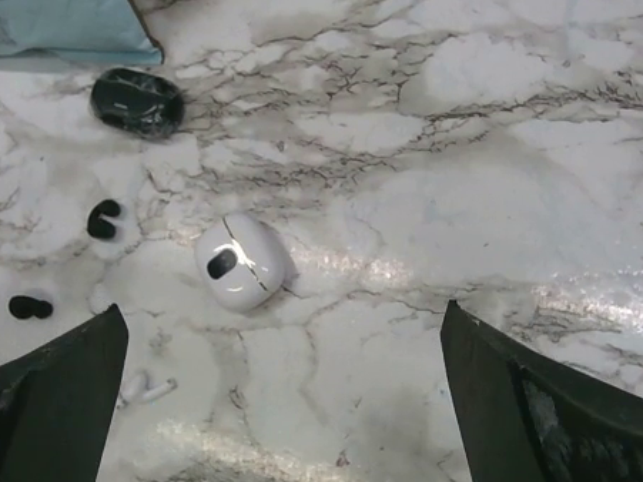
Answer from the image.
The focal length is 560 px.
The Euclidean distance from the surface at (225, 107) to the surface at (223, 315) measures 5.2 in.
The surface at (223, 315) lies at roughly 13.0 in from the camera.
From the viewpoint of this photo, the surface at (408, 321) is 11.8 in away.
